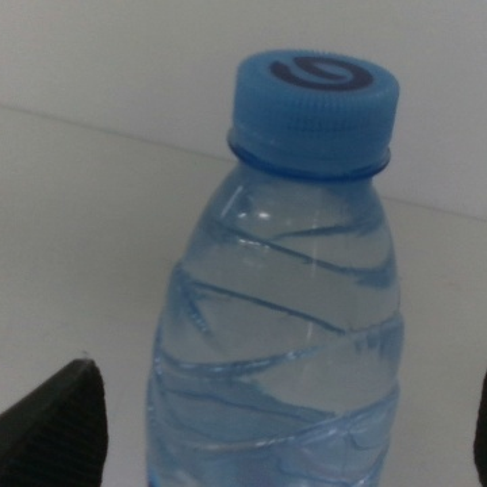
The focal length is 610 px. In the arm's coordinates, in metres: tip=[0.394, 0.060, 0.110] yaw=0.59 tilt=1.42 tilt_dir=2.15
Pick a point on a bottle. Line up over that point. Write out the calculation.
Bottle: at (292, 283)
Spot straight below the gripper: below the picture
Gap right in the picture: about 0.020 m
Gap up in the picture: about 0.192 m
Picture right, in the arm's axes = (cos(yaw), sin(yaw)) = (cos(0.59), sin(0.59)) = (0.831, 0.556)
Picture up, in the arm's axes = (-sin(yaw), cos(yaw)) = (-0.556, 0.831)
Move = gap right * picture right + gap up * picture up = 0.020 * (0.831, 0.556) + 0.192 * (-0.556, 0.831) = (-0.090, 0.171) m
Goal = tip + move = (0.394, 0.060) + (-0.090, 0.171) = (0.304, 0.231) m
Distance to move = sqrt((-0.090)^2 + 0.171^2) = 0.193 m
Lined up already (within 0.02 m)? 0.193 >= 0.02, so no
